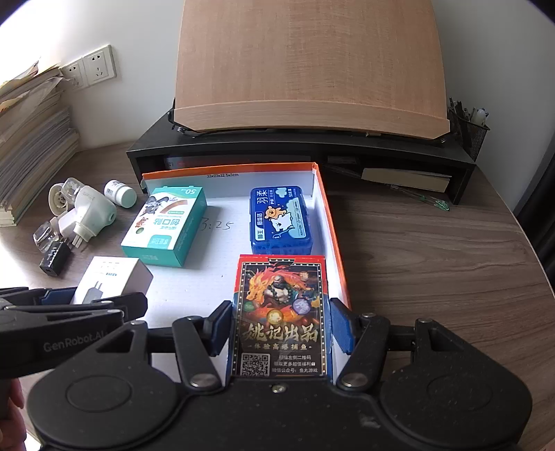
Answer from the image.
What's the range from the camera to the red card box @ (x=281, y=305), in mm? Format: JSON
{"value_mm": 135}

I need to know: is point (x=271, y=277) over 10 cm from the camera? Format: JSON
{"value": true}

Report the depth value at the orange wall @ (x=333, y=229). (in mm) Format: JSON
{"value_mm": 227}

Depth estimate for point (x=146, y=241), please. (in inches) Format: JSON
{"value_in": 9.6}

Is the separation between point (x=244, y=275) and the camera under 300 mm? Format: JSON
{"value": true}

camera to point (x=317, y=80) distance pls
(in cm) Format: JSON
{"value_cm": 28.6}

